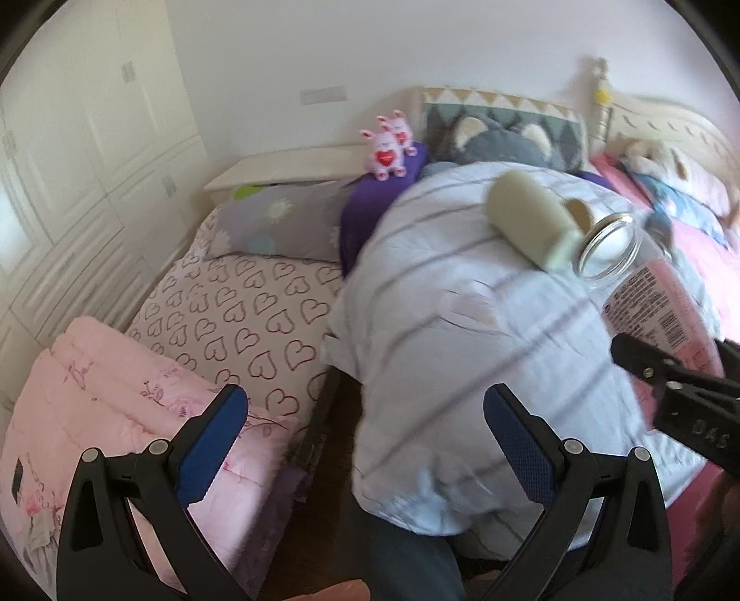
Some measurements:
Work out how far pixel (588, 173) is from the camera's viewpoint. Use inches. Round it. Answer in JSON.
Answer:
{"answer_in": 29}
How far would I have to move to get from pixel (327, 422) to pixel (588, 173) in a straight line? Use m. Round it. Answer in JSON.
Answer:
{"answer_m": 1.32}
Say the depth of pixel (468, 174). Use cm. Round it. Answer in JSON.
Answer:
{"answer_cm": 42}
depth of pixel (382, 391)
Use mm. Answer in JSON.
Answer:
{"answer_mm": 245}
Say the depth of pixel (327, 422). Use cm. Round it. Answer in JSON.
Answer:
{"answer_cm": 86}
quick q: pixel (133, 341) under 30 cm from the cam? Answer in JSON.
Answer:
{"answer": false}
